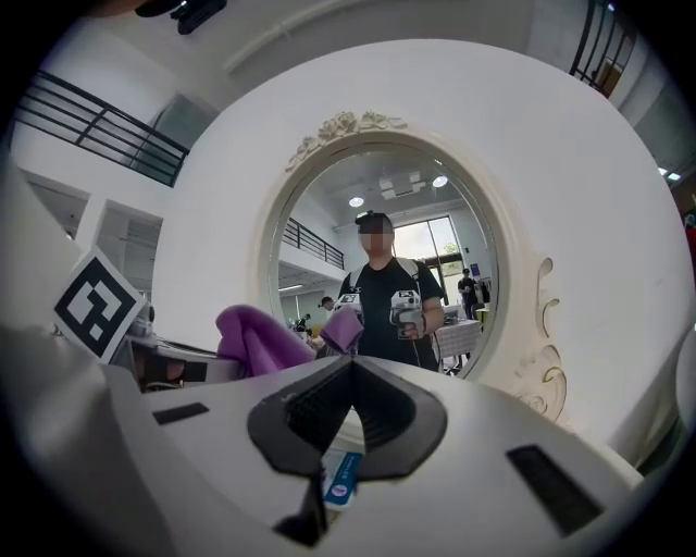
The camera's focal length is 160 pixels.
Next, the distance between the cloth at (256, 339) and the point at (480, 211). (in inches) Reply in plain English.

Straight-line distance, the cloth at (256, 339) to the point at (480, 211): 14.8 inches.

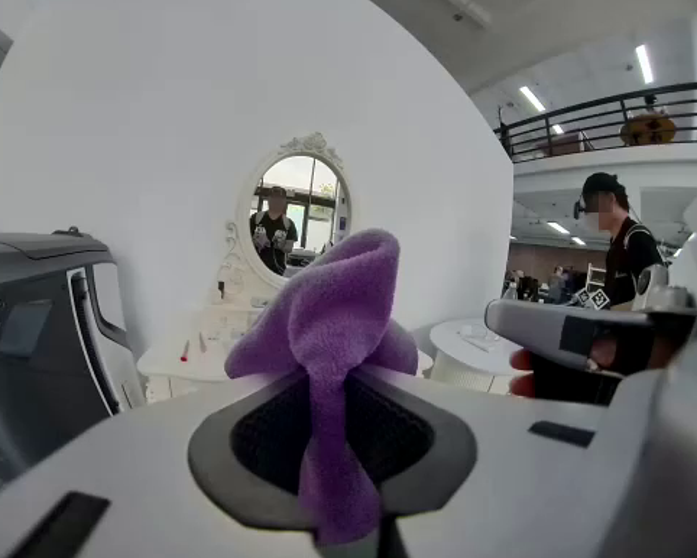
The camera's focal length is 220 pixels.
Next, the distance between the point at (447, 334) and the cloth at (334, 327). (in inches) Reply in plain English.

Straight-line distance, the point at (447, 334) to the cloth at (334, 327): 45.7 inches.

